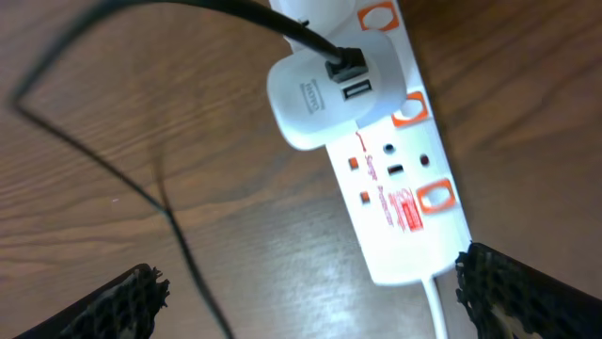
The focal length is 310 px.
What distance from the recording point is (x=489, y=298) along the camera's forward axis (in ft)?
0.267

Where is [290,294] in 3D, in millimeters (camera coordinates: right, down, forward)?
(-6, 100, 241)

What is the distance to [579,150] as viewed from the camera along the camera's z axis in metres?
0.178

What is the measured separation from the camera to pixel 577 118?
0.175 m

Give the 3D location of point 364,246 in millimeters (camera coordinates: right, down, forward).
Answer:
(43, 50, 196)

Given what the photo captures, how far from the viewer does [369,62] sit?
14.4 cm

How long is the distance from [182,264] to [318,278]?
4.72 inches

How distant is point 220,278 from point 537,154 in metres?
0.244

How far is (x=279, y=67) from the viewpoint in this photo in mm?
159

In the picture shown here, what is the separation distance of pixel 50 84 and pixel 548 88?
1.243 feet

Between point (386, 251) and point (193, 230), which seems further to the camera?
point (193, 230)

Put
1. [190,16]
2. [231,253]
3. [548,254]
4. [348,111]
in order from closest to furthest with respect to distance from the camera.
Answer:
1. [348,111]
2. [548,254]
3. [190,16]
4. [231,253]

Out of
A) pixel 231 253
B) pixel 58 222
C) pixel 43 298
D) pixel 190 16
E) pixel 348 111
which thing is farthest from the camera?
pixel 43 298

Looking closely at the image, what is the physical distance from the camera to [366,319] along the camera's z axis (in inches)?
9.00

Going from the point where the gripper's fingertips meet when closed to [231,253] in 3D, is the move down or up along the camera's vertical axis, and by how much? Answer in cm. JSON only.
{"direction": "down", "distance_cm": 3.5}

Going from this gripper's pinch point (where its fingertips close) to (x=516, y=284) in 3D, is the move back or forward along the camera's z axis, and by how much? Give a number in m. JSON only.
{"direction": "back", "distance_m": 0.024}

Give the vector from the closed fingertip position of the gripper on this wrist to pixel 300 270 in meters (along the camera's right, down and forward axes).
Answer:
(0.002, 0.044, 0.141)

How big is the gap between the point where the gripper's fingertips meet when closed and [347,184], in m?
0.104

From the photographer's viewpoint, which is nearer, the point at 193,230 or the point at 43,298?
the point at 193,230

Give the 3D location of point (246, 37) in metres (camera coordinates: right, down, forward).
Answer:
(-0.036, -0.093, 0.217)

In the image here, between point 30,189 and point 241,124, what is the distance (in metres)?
0.235

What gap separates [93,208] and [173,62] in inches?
6.15

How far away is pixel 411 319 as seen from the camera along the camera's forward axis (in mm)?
220

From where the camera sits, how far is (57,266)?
303 mm

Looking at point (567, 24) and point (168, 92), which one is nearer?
point (567, 24)

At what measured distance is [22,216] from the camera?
30.4cm

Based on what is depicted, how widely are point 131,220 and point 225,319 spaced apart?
120 millimetres
